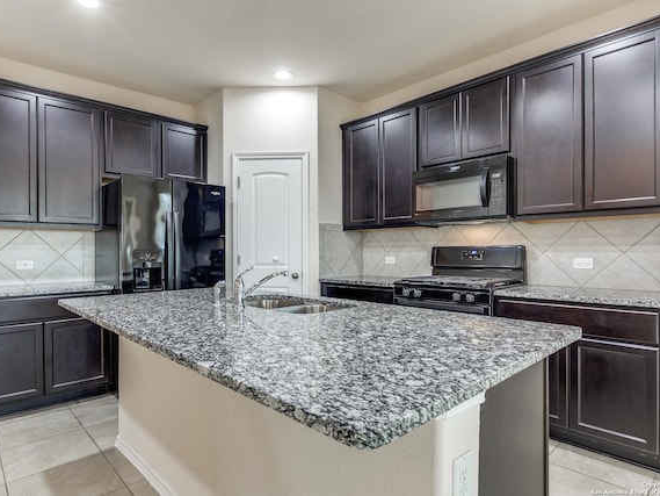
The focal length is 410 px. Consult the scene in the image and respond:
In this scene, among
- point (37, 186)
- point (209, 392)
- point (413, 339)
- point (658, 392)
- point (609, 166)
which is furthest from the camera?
point (37, 186)

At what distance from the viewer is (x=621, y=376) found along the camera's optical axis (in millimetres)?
2154

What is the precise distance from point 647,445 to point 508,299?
0.96 m

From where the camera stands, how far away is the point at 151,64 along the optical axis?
3.25m

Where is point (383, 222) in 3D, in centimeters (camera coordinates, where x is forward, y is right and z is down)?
(369, 48, -23)

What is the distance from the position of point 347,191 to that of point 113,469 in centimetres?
287

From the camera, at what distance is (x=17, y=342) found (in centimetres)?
273

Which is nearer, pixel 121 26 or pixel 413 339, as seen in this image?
pixel 413 339

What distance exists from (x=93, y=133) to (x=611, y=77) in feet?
12.1

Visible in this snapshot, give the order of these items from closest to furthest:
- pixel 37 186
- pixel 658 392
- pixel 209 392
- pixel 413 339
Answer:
pixel 413 339
pixel 209 392
pixel 658 392
pixel 37 186

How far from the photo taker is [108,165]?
11.0 ft

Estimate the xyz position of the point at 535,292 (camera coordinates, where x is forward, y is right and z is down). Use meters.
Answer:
(2.53, 1.26, 0.27)

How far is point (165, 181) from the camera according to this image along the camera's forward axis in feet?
10.8

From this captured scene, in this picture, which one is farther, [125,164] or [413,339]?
[125,164]

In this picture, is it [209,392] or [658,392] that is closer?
[209,392]

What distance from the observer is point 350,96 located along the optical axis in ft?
13.5

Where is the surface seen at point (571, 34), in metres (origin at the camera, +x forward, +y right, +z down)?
(2.85, 1.66, -1.47)

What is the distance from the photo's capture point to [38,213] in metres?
3.03

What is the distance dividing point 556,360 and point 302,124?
276cm

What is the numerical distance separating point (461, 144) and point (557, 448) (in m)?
2.10

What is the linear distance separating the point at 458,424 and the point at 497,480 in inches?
16.0

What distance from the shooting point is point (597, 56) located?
96.8 inches

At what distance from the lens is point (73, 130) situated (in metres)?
3.19
